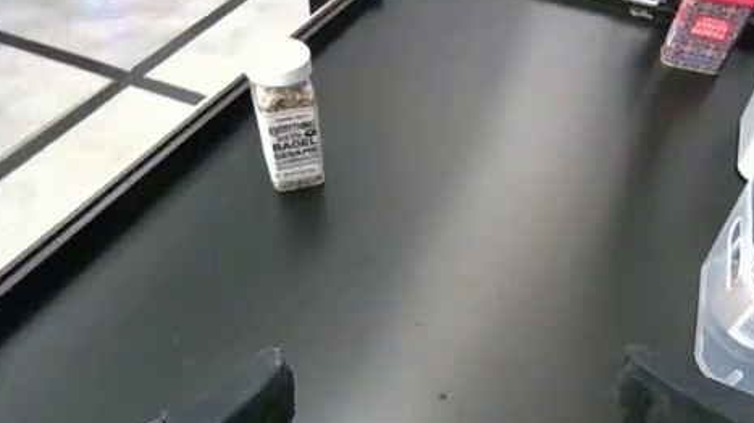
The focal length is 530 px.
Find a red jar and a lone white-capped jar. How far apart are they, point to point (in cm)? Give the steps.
Red jar: at (709, 28), depth: about 54.4 cm
Lone white-capped jar: at (286, 121), depth: about 37.9 cm
Gap across the image: about 43.3 cm
Depth gap = 54.4 - 37.9 = 16.5 cm
Total distance = sqrt(gap across the image^2 + depth gap^2) = sqrt(43.3^2 + 16.5^2) = 46.3 cm
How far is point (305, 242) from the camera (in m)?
0.40
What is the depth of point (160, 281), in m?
0.37
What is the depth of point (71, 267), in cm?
37.7
